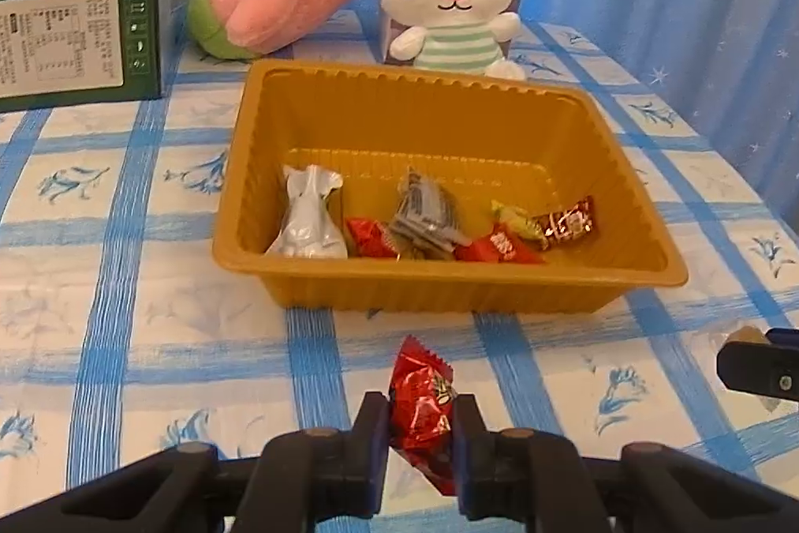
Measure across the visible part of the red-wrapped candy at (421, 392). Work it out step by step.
Real size ≈ 3.6 cm
Edge pixels: (421, 473), (422, 344)
Apparent size = √((422 − 421)² + (473 − 344)²) = 129 px
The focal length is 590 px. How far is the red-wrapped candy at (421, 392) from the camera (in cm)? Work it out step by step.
Distance = focal length × real size ÷ apparent size = 590 × 3.6 ÷ 129 = 16.5 cm
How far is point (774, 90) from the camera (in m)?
0.888
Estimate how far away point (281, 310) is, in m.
0.348
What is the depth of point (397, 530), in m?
0.262
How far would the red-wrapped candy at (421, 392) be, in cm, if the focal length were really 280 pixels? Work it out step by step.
Distance = focal length × real size ÷ apparent size = 280 × 3.6 ÷ 129 = 7.8 cm
